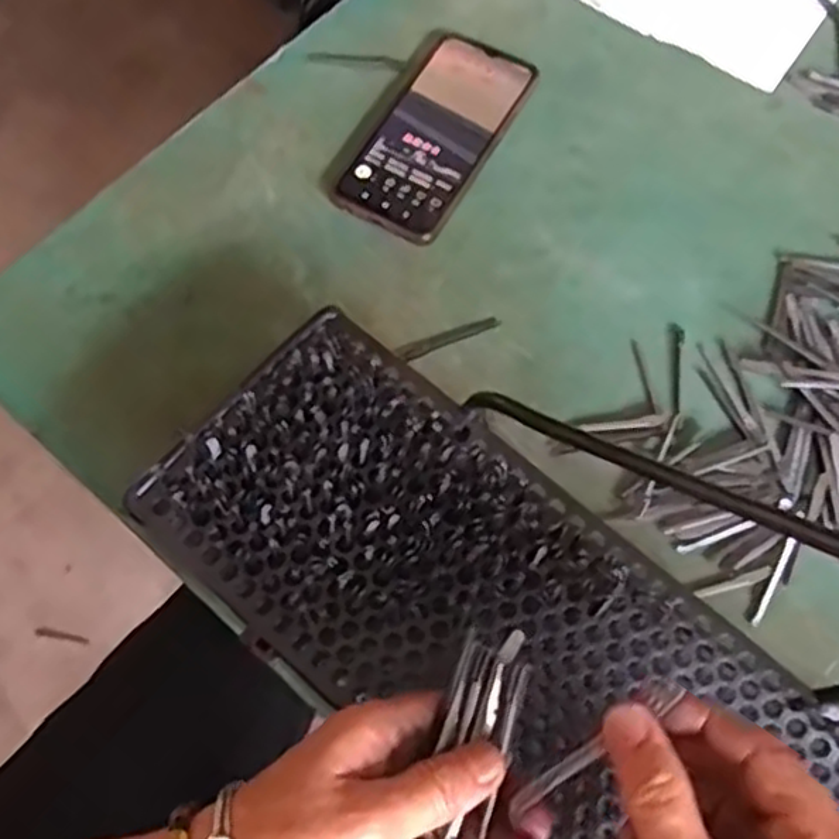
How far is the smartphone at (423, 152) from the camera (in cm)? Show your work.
Opposite edges: (493, 48), (376, 225)
Physical size across the line of sight ≈ 14.0 cm
Size in the image = √((493 - 376)² + (225 - 48)²) = 212 px
Focal length ≈ 850 px
Depth = focal length · physical size / size in the image = 850 · 14.0 / 212 = 56.1 cm
